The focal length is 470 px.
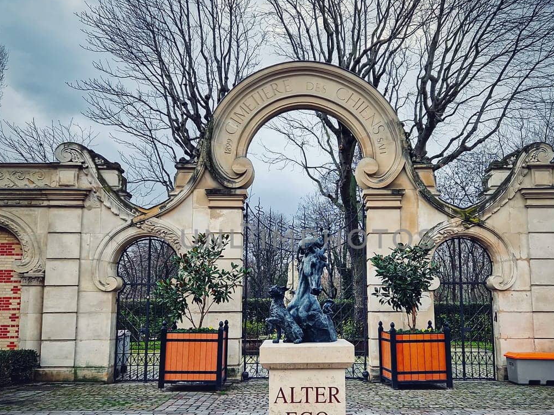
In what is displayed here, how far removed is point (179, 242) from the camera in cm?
1086

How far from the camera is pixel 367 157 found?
435 inches

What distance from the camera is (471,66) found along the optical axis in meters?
16.0

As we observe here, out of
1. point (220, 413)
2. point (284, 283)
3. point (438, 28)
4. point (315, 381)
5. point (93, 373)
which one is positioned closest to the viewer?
point (315, 381)

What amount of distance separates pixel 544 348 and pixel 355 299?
5.42 metres

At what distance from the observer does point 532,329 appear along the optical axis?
33.1ft

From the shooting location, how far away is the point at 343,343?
444 cm

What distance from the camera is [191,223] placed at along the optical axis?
1094cm

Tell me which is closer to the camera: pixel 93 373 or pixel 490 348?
pixel 93 373

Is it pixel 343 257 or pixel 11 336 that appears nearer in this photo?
pixel 11 336

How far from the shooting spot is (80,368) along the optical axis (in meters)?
10.4

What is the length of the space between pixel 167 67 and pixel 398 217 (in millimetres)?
11096

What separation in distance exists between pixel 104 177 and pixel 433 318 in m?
8.36

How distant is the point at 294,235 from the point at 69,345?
5.70 metres

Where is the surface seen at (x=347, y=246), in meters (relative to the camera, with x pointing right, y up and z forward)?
(2.20, -1.22, 14.59)

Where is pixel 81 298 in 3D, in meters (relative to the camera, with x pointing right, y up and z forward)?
(-4.31, -2.05, 10.70)

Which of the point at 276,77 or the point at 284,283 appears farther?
the point at 284,283

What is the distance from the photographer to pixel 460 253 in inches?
435

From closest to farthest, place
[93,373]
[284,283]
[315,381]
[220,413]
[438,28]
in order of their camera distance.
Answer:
[315,381], [220,413], [93,373], [284,283], [438,28]

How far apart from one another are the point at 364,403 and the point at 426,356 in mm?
2150

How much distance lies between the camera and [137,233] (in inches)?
430

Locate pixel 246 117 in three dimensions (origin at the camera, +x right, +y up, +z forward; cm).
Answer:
(-68, 208, 1120)

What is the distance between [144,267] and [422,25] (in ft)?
58.7
